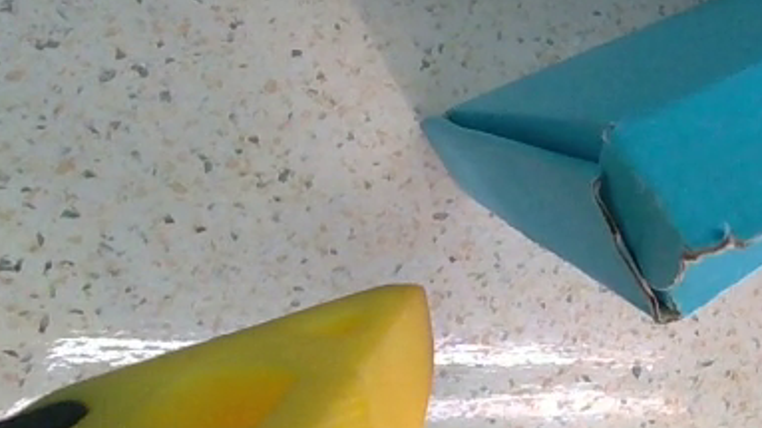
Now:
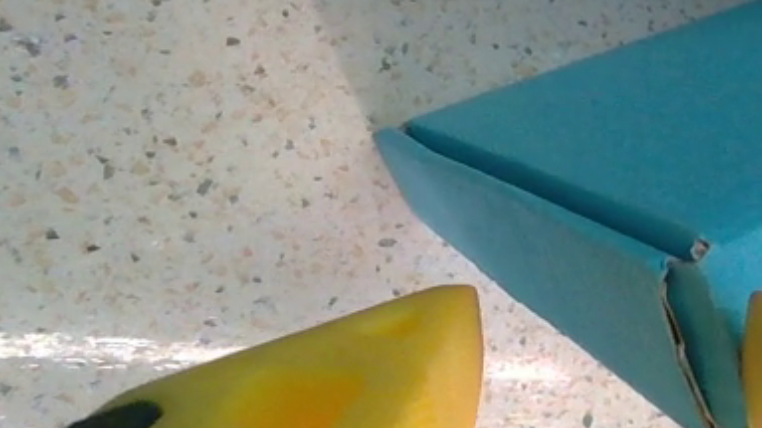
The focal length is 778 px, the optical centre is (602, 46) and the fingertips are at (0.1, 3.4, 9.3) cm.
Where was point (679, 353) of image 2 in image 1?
[616, 240]
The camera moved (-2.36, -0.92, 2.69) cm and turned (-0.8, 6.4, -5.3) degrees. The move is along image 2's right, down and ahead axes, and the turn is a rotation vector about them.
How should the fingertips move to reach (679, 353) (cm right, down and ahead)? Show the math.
Match in image 1: (616, 240)
Lens distortion: small
With the camera's turn undone = (616, 240) rotated by (0.8, -6.4, 5.3) degrees = (512, 226)
Disparity in x = 512 − 679 = -167 px
Pixels from centre = 512 − 602 = -90 px
Depth = (focal length × move right − pixels from centre × move ahead) ÷ disparity = (778 × (-2.36) − (-90) × 2.69) ÷ (-167) = (-1836.08 − (-242.1)) ÷ (-167) = -1593.98 ÷ (-167) = 9.5 cm
Right of the camera = (x − centre x) × depth ÷ focal length = (679 − 602) × 9.5 ÷ 778 = 0.9 cm
Down from the camera = (y − centre y) × depth ÷ focal length = (353 − 46) × 9.5 ÷ 778 = 3.7 cm
Offset = (right, down, depth) − fingertips = (0.9, 3.7, 9.5) − (0.1, 3.4, 9.3) = (0.8, 0.3, 0.2) cm
Is that point where the fingertips would close? yes
